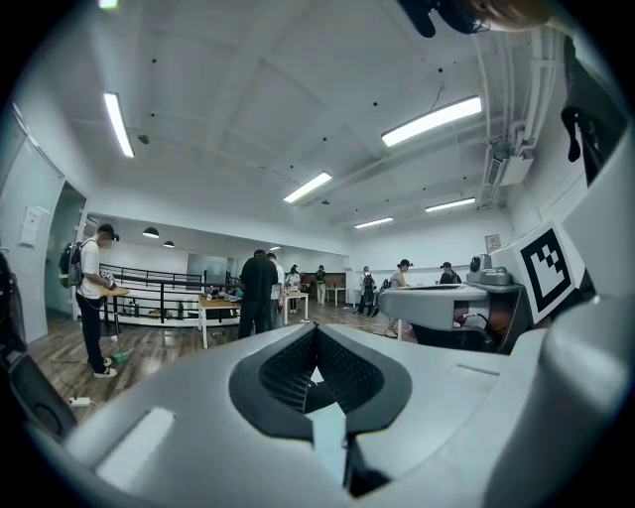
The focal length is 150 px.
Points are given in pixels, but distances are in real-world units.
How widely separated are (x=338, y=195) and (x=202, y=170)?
11.608ft

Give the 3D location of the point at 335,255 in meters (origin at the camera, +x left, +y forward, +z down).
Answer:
(-0.834, 6.601, 0.170)

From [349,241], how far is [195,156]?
584.3cm

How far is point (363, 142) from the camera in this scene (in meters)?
2.297

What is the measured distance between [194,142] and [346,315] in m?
5.774

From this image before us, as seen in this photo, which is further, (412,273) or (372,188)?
(412,273)

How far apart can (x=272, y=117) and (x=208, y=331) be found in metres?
4.012

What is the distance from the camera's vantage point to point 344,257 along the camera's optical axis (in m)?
6.299

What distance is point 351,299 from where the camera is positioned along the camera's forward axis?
5939 mm

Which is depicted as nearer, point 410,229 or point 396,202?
point 396,202

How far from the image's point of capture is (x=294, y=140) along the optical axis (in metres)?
2.334

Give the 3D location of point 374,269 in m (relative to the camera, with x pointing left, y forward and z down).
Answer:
(-2.194, 5.486, 0.678)

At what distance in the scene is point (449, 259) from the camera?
3.868 m

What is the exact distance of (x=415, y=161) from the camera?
8.122 feet

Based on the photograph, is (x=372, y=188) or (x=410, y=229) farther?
(x=410, y=229)

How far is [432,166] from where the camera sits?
97.72 inches

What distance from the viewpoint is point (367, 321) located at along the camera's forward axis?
371.9cm

